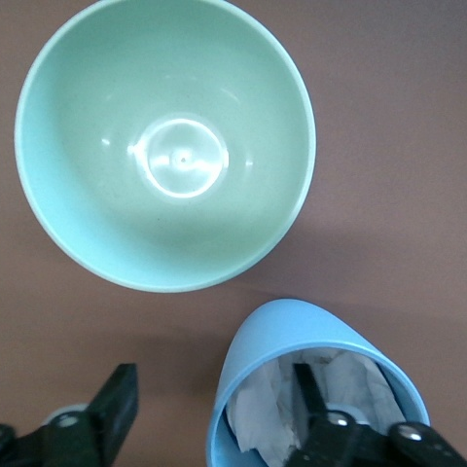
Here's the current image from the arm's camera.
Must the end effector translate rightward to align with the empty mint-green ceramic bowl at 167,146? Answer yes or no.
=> No
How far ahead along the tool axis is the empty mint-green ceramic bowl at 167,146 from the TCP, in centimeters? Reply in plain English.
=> In the gripper's forward direction, the gap from the tips to the empty mint-green ceramic bowl at 167,146 measures 5.5 cm.
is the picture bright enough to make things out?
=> yes, it's lit well enough
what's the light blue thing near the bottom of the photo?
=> it looks like a cup with some crumpled whitish material inside.
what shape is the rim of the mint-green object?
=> its rim is round, like a circle.
